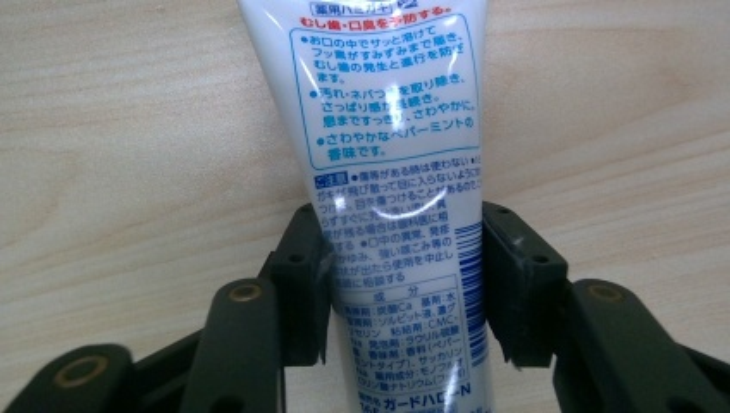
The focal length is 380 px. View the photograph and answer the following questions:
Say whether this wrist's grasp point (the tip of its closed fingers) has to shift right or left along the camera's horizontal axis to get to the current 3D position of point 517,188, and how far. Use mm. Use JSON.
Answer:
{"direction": "right", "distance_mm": 37}

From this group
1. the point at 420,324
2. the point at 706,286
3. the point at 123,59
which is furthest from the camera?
the point at 706,286

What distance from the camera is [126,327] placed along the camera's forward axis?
0.373 ft

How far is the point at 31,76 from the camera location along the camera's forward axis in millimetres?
98

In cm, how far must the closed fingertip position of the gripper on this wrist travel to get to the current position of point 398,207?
3.9

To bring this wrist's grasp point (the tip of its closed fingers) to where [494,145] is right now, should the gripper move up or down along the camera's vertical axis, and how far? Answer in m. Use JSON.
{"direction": "up", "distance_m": 0.026}

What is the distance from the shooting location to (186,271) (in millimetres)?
111

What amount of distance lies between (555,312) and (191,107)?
0.333ft

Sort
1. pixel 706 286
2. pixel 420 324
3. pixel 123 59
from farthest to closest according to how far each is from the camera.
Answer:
1. pixel 706 286
2. pixel 123 59
3. pixel 420 324

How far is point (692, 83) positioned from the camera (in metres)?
0.111

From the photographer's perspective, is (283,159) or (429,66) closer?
(429,66)

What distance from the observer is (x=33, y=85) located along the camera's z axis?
0.323 ft

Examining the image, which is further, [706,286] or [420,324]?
[706,286]

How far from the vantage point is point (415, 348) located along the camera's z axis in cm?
7.6

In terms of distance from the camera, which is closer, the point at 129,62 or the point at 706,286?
the point at 129,62

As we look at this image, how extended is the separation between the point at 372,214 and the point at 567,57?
7.8 centimetres

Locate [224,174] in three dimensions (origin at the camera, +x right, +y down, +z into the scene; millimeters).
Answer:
(-40, -9, 107)

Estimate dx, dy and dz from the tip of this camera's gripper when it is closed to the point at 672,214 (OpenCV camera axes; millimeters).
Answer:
(89, -5, 6)

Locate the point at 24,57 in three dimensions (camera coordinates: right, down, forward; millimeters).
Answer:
(-89, -39, 97)

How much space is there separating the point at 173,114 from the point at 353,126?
0.191 feet

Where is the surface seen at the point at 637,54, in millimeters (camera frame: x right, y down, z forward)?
(79, -44, 108)

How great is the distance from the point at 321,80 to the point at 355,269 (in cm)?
3.9

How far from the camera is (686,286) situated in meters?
0.125

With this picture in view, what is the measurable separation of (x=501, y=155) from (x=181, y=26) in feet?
0.315

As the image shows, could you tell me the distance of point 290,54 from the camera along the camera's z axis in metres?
0.076

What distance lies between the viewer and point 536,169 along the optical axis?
113mm

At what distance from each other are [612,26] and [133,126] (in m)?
0.137
